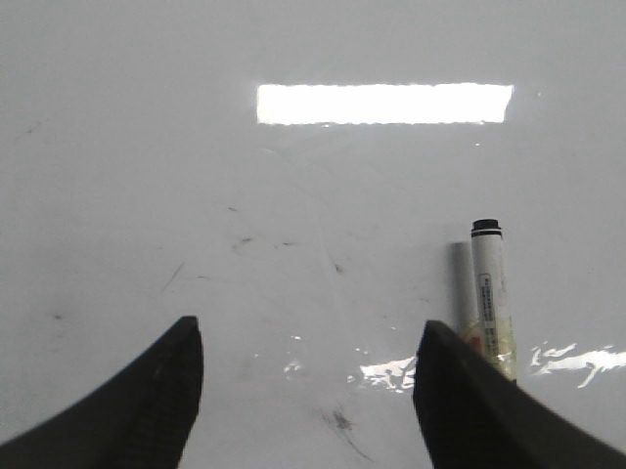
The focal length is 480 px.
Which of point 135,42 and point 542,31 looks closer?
point 135,42

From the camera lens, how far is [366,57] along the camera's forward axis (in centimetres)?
27.1

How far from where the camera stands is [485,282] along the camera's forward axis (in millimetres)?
248

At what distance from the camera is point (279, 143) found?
0.250 m

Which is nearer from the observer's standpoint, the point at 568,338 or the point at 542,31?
the point at 568,338

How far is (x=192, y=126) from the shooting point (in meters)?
0.243

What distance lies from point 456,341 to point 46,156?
0.207m

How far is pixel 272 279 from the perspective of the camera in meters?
0.236

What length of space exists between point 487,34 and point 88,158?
234 millimetres

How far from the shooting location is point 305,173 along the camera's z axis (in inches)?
9.83

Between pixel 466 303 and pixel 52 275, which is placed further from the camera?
pixel 466 303

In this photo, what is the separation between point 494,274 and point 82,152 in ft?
0.694

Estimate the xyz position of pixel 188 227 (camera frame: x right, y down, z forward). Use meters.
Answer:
(-0.061, 0.006, 0.234)

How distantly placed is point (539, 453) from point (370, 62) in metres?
0.236

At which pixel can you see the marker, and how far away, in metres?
(489, 283), 0.248 metres

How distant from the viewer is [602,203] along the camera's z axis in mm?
281

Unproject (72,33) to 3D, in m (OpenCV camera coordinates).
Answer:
(-0.119, -0.090, 0.241)

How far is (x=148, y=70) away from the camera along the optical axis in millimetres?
245

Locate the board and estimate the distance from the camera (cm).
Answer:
[148, 148], 23.7 cm
